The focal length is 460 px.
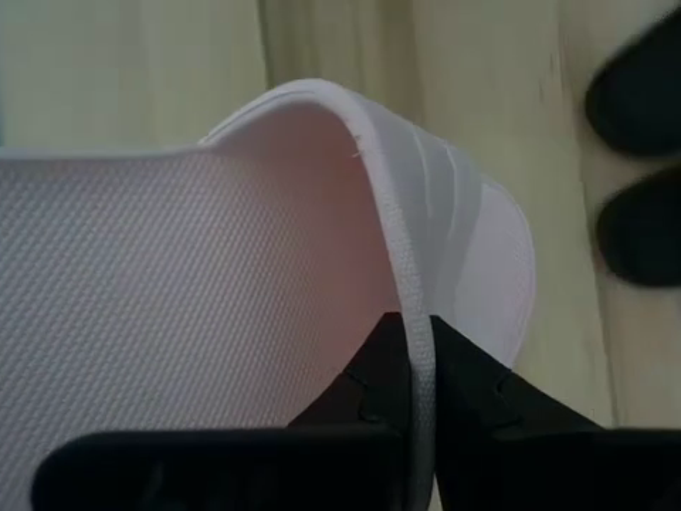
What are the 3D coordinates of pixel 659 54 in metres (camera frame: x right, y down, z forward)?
(0.220, -0.139, 0.301)

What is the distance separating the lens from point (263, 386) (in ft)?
0.503

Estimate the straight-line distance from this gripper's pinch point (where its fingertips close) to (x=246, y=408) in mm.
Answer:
70

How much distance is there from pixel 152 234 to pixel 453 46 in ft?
1.035

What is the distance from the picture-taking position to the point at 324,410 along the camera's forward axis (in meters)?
0.062

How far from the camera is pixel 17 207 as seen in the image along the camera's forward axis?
13.9 cm

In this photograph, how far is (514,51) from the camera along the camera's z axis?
35.8 cm

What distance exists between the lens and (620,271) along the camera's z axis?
1.026 ft

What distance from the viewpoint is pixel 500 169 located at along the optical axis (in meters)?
0.359

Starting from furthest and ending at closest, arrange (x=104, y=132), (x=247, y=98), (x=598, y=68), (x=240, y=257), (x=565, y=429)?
(x=598, y=68), (x=104, y=132), (x=247, y=98), (x=240, y=257), (x=565, y=429)

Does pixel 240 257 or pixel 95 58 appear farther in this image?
pixel 95 58

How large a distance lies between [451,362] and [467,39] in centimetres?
36.1

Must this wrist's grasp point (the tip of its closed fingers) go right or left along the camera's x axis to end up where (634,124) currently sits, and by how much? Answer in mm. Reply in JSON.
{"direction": "right", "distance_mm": 188}

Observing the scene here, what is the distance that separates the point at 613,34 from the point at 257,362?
0.360 meters

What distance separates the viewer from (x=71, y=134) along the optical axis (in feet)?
0.975

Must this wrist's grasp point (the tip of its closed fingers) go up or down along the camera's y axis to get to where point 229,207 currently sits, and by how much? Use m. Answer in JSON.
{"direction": "up", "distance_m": 0.036}

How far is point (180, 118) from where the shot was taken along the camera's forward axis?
27.4cm

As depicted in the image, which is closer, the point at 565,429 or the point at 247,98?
the point at 565,429

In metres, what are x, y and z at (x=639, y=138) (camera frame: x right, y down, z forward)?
(0.208, -0.082, 0.305)

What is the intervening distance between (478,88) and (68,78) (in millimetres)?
291

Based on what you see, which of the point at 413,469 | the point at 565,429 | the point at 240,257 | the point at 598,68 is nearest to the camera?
the point at 565,429

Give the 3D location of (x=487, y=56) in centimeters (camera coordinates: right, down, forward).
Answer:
(11.9, -16.1, 36.4)

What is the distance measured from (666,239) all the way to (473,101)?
0.175 meters

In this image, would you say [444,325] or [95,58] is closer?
[444,325]

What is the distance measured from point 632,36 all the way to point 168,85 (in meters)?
0.333

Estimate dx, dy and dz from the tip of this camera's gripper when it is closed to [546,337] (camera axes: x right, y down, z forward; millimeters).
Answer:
(144, 44, 238)

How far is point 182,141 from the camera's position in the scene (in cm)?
27.3
